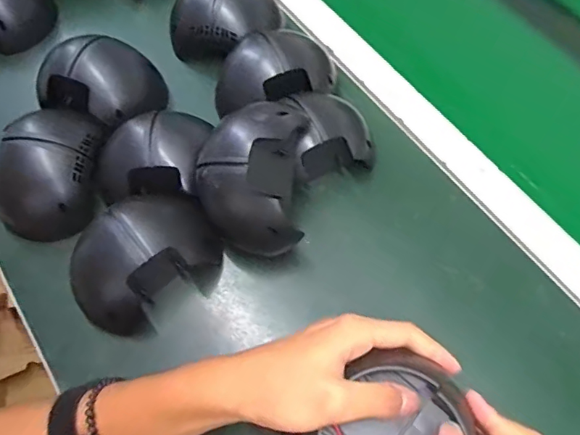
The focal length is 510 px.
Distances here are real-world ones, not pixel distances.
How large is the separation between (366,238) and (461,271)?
0.092 m

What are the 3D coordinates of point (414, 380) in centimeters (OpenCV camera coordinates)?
(8.4, 11.0, 34.1)

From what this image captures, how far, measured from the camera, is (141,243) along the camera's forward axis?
1.372 feet

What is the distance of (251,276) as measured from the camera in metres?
0.464

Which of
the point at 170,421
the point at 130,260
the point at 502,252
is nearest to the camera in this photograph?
the point at 170,421

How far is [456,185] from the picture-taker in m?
0.494

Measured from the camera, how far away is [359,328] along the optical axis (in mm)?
343

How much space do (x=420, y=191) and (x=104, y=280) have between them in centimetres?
30.0

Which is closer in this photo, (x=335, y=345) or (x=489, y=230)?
(x=335, y=345)

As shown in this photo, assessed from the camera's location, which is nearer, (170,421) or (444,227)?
(170,421)

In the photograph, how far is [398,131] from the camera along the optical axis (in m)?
0.524

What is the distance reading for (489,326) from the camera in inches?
17.50

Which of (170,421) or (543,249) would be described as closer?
(170,421)

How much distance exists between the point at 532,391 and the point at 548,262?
11.3 centimetres

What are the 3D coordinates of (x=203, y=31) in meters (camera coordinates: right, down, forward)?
(-0.091, -0.196, 0.539)

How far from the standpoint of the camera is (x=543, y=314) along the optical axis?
43.0 centimetres

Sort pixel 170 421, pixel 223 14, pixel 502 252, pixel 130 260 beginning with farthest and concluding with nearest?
pixel 223 14
pixel 502 252
pixel 130 260
pixel 170 421

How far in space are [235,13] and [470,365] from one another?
42.8 cm

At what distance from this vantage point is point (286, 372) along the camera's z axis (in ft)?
1.063

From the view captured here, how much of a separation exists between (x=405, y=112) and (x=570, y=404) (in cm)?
31.6

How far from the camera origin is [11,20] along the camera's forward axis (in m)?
0.592

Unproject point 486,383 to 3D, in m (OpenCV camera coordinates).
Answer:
(0.171, 0.145, 0.437)

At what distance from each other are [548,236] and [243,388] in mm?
319
